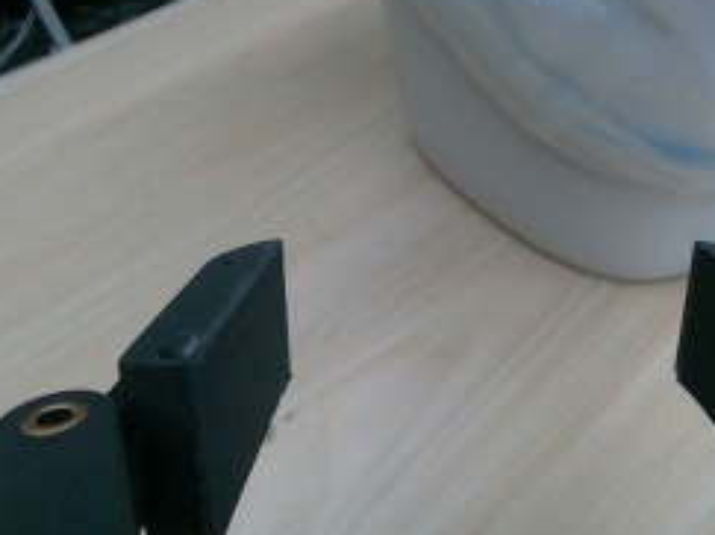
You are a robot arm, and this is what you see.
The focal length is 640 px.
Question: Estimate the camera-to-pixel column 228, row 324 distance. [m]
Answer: 0.080 meters

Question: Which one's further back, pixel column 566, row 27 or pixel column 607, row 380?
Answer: pixel column 607, row 380

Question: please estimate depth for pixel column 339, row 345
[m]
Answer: 0.244 meters

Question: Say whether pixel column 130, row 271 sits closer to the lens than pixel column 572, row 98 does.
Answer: no

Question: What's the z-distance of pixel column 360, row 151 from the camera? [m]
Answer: 0.320 meters

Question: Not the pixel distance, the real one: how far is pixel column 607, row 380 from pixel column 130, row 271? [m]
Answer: 0.202 meters

